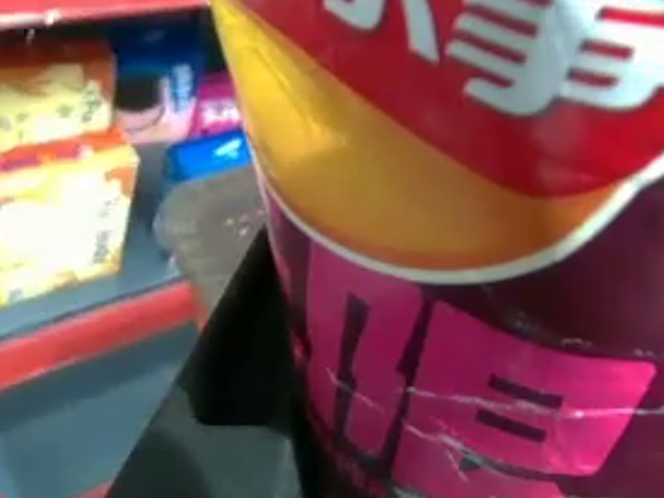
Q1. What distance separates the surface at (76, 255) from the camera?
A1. 26.8 in.

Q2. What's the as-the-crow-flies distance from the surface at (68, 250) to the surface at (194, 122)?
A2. 7.7 in.

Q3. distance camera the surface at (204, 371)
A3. 3.6 in.

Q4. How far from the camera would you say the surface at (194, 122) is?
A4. 31.3 in.

